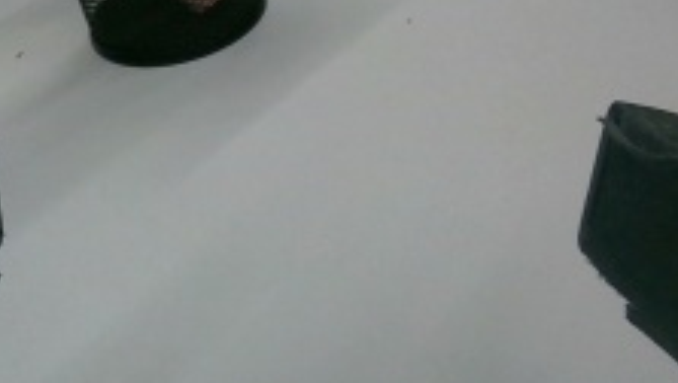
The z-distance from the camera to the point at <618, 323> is 17.5 centimeters.
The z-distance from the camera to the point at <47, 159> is 23.7 centimeters.
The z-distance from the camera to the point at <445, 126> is 23.1 centimeters.
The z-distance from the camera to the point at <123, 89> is 26.5 centimeters.
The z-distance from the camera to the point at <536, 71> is 24.8 centimeters.
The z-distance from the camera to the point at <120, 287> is 19.2 centimeters.
